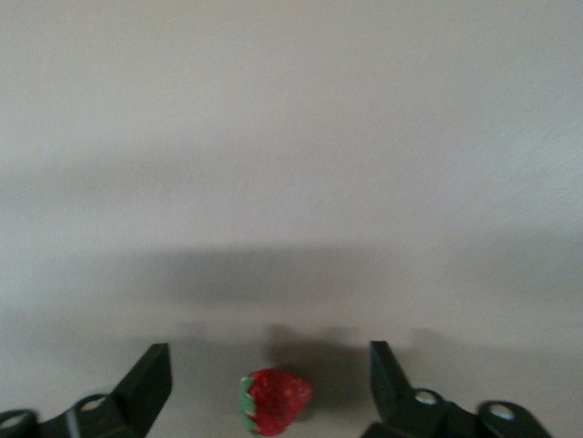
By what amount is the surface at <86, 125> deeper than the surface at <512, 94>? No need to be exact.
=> Taking the surface at <512, 94> as the reference, the surface at <86, 125> is farther away by 0.08 meters.
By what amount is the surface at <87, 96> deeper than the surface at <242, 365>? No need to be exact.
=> Taking the surface at <242, 365> as the reference, the surface at <87, 96> is farther away by 0.04 meters.
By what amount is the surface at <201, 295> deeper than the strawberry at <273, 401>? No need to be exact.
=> Taking the strawberry at <273, 401> as the reference, the surface at <201, 295> is farther away by 0.04 meters.
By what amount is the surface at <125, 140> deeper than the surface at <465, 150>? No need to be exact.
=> Taking the surface at <465, 150> as the reference, the surface at <125, 140> is farther away by 0.06 meters.
